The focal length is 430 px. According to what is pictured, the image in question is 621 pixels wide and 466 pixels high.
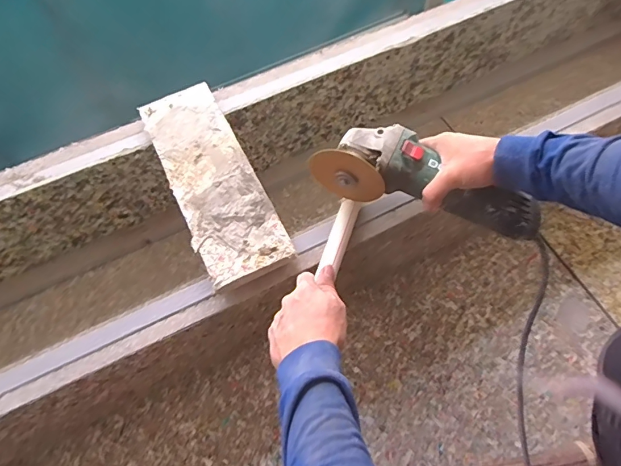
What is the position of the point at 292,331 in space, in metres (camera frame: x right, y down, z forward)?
(-0.019, 0.105, 0.461)

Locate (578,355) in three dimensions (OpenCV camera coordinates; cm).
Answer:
(43.5, 19.9, 70.1)

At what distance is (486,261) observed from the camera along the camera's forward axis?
2.542 ft

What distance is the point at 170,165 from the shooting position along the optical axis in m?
0.612

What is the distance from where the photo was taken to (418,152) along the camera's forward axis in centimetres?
52.3

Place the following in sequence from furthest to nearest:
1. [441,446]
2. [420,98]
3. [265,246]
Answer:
1. [420,98]
2. [441,446]
3. [265,246]

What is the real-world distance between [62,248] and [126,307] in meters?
0.153

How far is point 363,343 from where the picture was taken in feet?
2.342

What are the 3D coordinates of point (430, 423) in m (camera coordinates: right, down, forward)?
(0.183, 0.289, 0.659)

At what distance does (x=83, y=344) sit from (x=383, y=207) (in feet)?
1.365

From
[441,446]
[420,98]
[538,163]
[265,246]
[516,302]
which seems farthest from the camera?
[420,98]

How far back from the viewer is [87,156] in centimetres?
65.3

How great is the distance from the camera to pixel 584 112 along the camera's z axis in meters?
0.671

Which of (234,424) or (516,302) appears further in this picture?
(516,302)

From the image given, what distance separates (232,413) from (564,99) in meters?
0.915

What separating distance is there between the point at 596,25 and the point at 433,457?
0.974 m

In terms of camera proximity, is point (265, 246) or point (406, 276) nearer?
point (265, 246)

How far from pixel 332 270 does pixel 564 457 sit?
1.413 ft

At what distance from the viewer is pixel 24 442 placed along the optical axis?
0.592m

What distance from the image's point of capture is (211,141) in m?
0.627

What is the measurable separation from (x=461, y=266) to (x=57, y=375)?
0.631 m

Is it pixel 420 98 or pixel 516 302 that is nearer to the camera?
pixel 516 302

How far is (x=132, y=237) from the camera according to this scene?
0.797m
